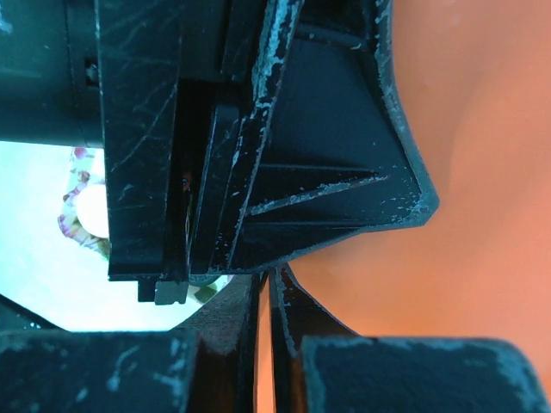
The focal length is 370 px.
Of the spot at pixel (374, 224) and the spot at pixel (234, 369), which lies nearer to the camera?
I'd say the spot at pixel (234, 369).
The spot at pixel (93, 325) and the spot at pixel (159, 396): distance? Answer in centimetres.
Around 35 centimeters.
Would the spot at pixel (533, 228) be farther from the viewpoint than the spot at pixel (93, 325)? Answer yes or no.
no
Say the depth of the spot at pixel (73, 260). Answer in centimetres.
Looks like 33 centimeters.
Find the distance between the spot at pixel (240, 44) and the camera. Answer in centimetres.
6 centimeters.
